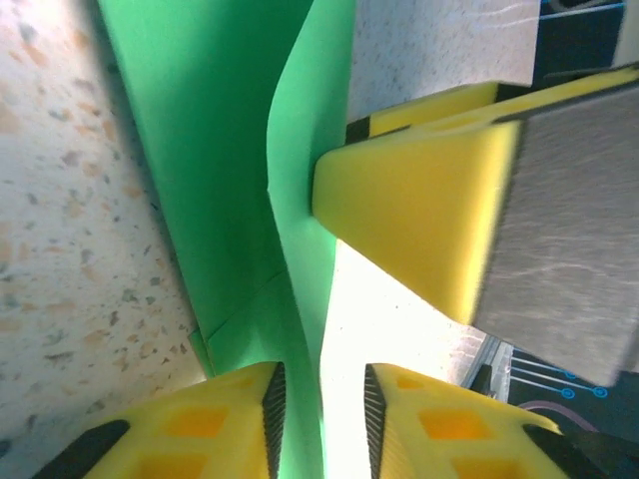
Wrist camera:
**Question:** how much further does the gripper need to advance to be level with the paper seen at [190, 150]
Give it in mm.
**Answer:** 11 millimeters

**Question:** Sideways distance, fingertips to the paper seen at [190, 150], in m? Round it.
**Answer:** Left: 0.03 meters

